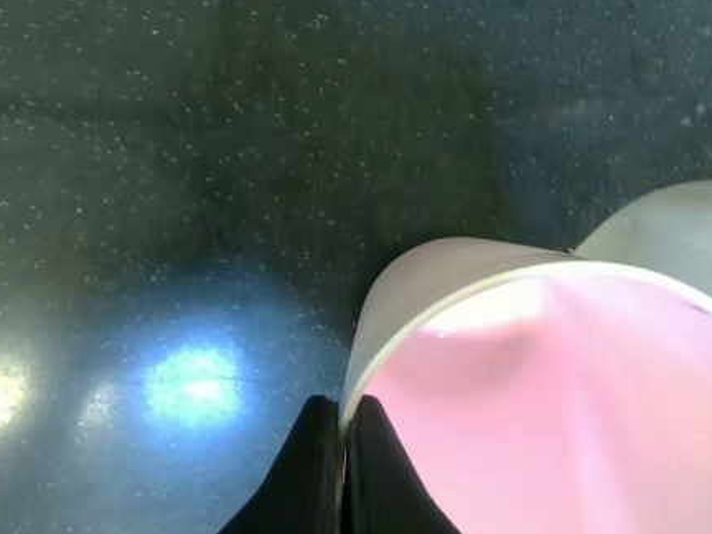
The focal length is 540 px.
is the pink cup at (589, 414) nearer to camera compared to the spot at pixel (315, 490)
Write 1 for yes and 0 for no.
0
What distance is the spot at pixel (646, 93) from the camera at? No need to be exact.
18 cm or so.
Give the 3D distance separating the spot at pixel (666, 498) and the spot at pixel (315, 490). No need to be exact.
Best guess: 10 cm.
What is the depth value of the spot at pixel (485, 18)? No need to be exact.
Maybe 16 cm.
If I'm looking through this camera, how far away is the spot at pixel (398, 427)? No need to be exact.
Approximately 16 cm.
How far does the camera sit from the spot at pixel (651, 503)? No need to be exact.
It's about 13 cm away.
